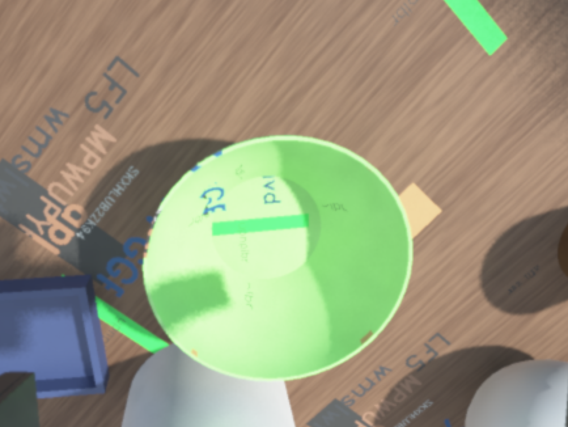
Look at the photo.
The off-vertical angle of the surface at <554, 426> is 27°.
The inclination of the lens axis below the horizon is 69°.
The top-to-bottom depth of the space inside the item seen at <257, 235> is 4 centimeters.
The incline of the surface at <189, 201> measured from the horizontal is 57°.
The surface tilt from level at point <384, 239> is 65°.
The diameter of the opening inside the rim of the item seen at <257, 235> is 8 centimeters.
